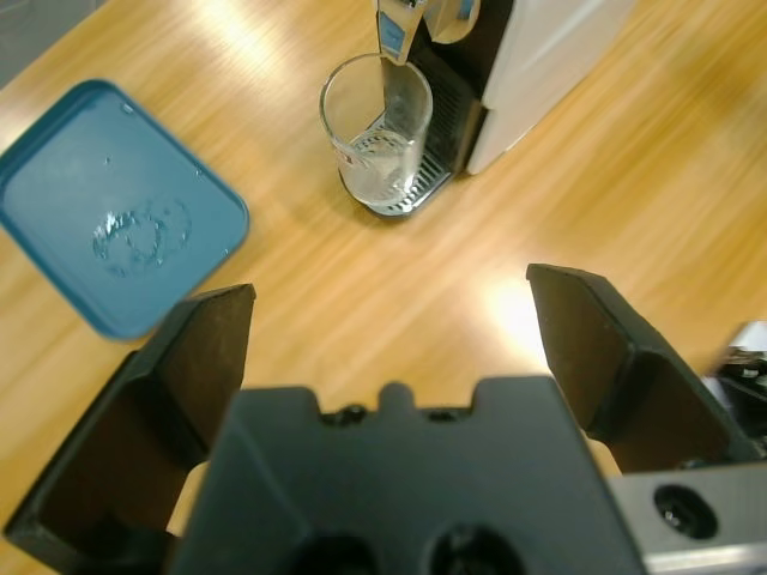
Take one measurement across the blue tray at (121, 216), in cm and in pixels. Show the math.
Real size: about 16.8 cm
Edges: (46, 275), (178, 142)
Size in the image = sqrt((178 - 46)^2 + (275 - 142)^2) = 187 px
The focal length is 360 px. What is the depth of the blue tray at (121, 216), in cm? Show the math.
Depth = focal length * real size / size in the image = 360 * 16.8 / 187 = 32.3 cm
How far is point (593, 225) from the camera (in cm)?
33.0
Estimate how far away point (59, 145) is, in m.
0.334
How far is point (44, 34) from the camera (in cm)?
116.9
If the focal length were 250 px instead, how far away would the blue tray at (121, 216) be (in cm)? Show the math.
Depth = focal length * real size / size in the image = 250 * 16.8 / 187 = 22.5 cm
